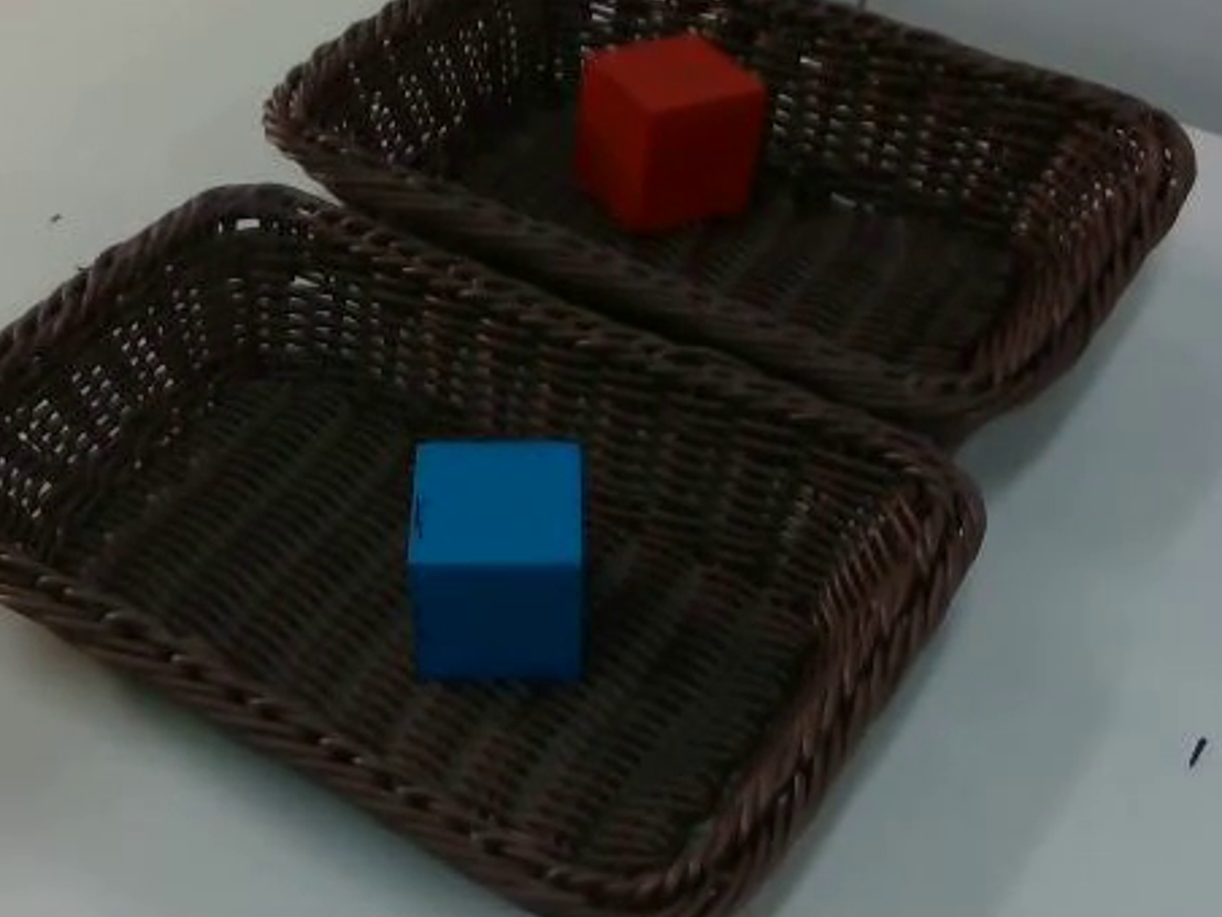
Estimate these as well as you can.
Check whether the width of the blue cube is under 30 mm. Return a boolean. false
What's the physical length of the blue cube? 71 mm
What's the depth to the blue cube? 453 mm
